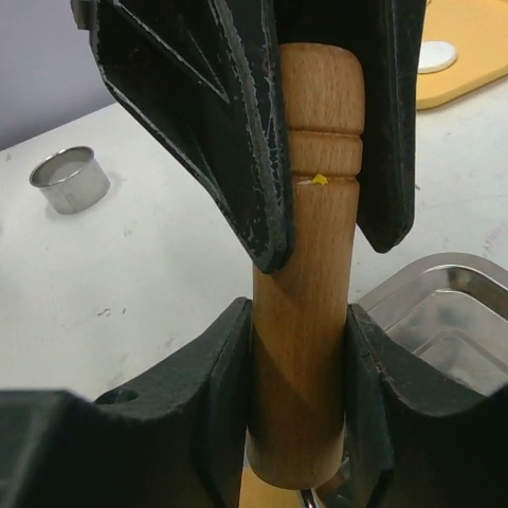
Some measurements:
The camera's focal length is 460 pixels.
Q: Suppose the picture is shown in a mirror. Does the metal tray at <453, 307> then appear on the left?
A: yes
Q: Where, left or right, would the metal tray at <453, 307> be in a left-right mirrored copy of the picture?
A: left
